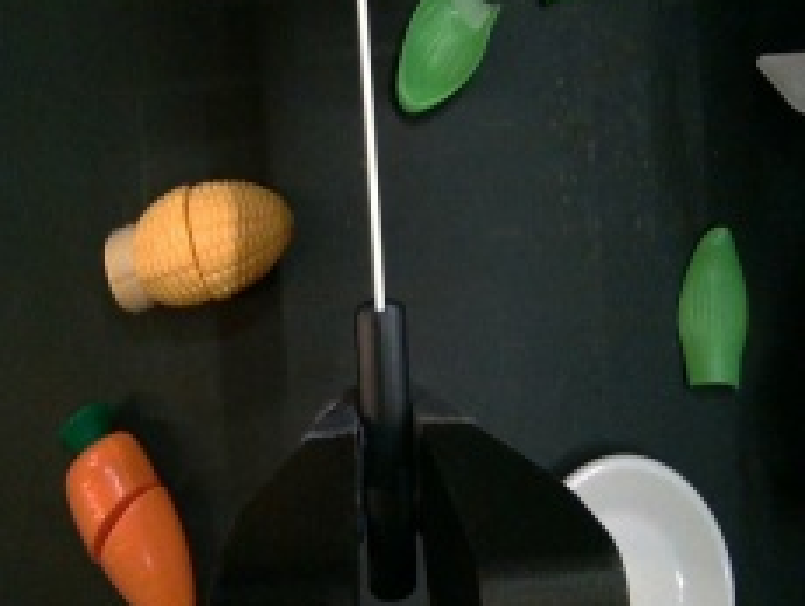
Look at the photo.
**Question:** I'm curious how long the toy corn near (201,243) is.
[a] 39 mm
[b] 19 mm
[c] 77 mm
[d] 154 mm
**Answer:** [c] 77 mm

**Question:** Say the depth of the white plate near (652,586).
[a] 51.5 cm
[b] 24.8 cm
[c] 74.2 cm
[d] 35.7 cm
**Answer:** [b] 24.8 cm

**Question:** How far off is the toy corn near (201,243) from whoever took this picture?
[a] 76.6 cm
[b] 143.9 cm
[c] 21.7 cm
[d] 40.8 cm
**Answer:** [c] 21.7 cm

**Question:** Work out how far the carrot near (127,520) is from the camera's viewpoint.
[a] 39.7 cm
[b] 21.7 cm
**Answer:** [b] 21.7 cm

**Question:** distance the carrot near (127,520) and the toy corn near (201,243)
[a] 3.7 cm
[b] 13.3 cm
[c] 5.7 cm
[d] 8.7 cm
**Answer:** [d] 8.7 cm

